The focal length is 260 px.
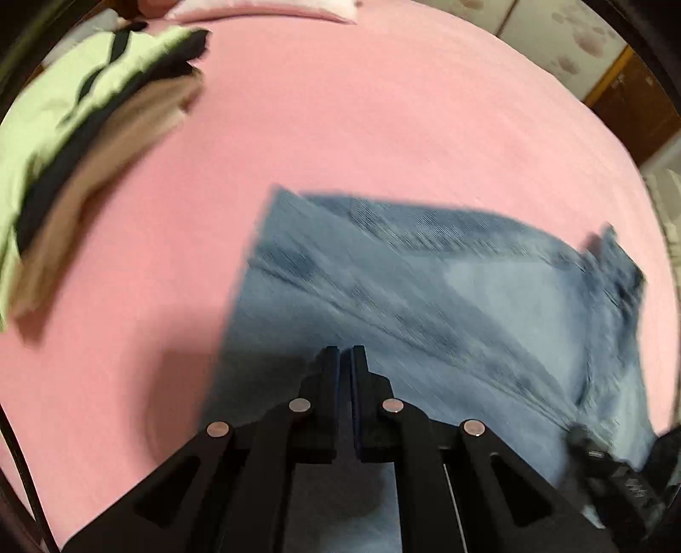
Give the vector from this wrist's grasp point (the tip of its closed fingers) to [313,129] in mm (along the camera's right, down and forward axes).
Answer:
(-16, -131, 10)

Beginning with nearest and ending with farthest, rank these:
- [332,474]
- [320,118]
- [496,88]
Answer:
[332,474] < [320,118] < [496,88]

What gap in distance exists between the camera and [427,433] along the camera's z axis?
0.060 meters

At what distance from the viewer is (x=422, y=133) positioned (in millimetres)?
154

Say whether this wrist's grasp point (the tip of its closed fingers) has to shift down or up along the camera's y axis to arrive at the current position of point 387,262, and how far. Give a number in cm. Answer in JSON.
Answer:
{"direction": "up", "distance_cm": 4.6}

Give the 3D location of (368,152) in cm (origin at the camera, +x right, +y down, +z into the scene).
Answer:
(1.7, -8.0, 14.0)

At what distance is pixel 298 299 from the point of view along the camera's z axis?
4.19 inches

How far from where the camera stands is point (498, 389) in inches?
3.91

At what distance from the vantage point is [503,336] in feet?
0.353

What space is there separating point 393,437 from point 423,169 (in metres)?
0.143

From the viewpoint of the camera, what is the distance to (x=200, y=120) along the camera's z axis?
13.4cm

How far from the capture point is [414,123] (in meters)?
0.156

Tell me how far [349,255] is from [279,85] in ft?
0.506

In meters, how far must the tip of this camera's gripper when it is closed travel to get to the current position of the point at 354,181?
0.092

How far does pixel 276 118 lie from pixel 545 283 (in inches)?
7.81

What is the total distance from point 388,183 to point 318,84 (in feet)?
0.361

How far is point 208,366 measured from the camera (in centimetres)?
9.9

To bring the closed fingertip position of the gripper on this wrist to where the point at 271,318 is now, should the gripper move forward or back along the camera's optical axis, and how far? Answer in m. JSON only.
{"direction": "back", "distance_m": 0.027}

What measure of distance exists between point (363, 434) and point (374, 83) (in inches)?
9.29

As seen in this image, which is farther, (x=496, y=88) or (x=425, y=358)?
(x=496, y=88)

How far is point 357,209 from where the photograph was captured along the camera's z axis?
0.122 m

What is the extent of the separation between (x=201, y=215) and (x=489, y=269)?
0.491ft

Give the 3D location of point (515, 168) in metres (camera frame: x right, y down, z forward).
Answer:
(0.145, -0.098, 0.163)

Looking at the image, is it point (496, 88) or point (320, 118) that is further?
point (496, 88)

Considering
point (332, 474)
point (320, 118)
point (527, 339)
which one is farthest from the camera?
point (320, 118)

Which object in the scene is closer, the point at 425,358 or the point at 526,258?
the point at 425,358

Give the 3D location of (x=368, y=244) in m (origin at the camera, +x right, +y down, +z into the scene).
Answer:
(0.013, -0.019, 0.116)
